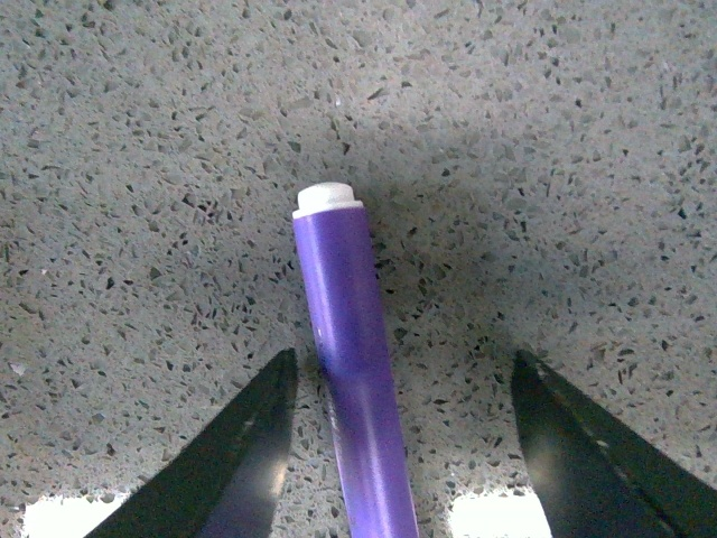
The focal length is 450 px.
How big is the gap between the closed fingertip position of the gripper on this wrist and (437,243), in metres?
0.030

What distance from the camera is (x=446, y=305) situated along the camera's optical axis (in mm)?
104

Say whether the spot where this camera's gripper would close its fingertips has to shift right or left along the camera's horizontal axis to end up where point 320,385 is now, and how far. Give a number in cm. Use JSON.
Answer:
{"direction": "left", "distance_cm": 1.8}

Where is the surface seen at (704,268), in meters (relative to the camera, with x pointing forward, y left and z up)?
(0.102, -0.080, 0.002)

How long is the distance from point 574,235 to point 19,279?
13.0 cm

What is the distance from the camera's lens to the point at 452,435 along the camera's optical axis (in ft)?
0.349

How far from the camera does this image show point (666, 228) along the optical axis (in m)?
0.101

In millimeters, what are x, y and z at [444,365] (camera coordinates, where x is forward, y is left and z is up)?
(105, -20, -21)

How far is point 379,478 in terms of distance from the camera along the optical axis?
0.309 ft

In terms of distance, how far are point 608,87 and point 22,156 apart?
13.4 cm

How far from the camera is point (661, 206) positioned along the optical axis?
101 millimetres

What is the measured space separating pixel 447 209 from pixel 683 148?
2.16 inches

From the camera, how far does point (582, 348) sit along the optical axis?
0.103 meters

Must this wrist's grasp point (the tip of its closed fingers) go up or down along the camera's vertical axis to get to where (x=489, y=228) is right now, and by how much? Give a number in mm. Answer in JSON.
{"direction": "up", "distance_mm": 32}

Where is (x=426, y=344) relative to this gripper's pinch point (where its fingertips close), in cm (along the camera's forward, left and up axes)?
(0.3, -0.7, 0.5)

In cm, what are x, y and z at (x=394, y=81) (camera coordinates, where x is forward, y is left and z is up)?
(10.0, -0.8, 4.3)

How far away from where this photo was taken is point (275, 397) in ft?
0.272

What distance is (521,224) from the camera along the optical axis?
0.102 m

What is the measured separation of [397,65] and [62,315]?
0.097 meters

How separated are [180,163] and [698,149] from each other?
117mm

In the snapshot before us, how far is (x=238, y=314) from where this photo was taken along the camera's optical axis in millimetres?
105

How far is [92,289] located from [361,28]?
0.283 ft
